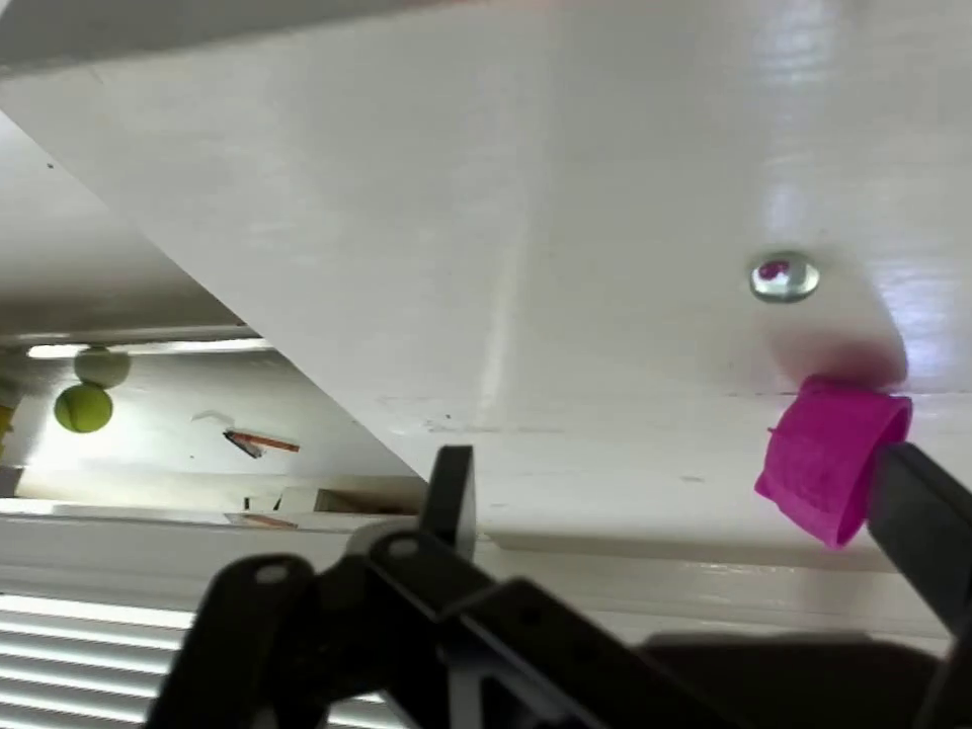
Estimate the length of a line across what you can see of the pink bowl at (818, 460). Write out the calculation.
True size ≈ 5.3 cm
Edges: (794, 523), (862, 386)
Size in the image = √((862 - 794)² + (523 - 386)²) = 153 px
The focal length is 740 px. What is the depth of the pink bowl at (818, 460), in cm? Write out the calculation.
Depth = focal length · true size / size in the image = 740 · 5.3 / 153 = 25.6 cm
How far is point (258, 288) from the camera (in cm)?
26.2
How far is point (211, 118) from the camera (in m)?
0.18
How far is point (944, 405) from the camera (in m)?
0.27
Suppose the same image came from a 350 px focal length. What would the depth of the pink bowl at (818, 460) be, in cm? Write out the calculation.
Depth = focal length · true size / size in the image = 350 · 5.3 / 153 = 12.1 cm
